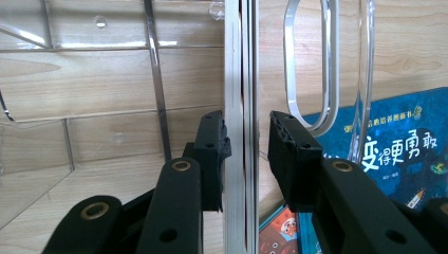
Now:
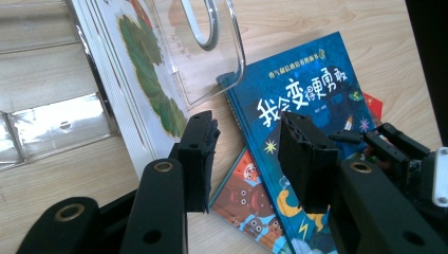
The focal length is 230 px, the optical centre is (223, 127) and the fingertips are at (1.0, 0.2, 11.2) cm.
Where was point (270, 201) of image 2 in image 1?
out of view
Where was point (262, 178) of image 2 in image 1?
[299, 235]
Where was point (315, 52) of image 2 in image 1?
[410, 109]
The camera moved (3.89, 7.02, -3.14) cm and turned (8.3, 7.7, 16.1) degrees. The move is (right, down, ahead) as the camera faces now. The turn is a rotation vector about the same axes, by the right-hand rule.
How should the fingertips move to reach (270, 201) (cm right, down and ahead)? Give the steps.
Same point in image 1: out of view, so can't triangulate
Depth by eye ~ 27.8 cm
Right of the camera = (x - centre x) * depth / focal length = (270 - 223) * 27.8 / 230 = 5.7 cm
Down from the camera = (y - centre y) * depth / focal length = (201 - 127) * 27.8 / 230 = 8.9 cm
Offset = (right, down, depth) - fingertips = (5.7, 8.9, 27.8) - (1.0, 0.2, 11.2) = (4.7, 8.7, 16.6) cm
Is that point where the fingertips would close? no
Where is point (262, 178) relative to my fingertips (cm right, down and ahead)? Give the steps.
Same point in image 1: (299, 235)
Lens distortion: small
With the camera's turn undone = (299, 235) rotated by (-8.3, -7.7, -16.1) degrees = (303, 250)
Shift in y = 250 - 178 = 72 px
Pixels from centre = 250 - 127 = 123 px
Depth = (focal length * move down - pixels from centre * move ahead) / shift = (230 * 7.02 - 123 * (-3.14)) / 72 = (1614.6 - (-386.22)) / 72 = 2000.82 / 72 = 27.8 cm
Right of the camera = (x - centre x) * depth / focal length = (262 - 223) * 27.8 / 230 = 4.7 cm
Down from the camera = (y - centre y) * depth / focal length = (178 - 127) * 27.8 / 230 = 6.2 cm
Offset = (right, down, depth) - fingertips = (4.7, 6.2, 27.8) - (1.0, 0.2, 11.2) = (3.7, 6.0, 16.6) cm
Is that point where the fingertips would close? no
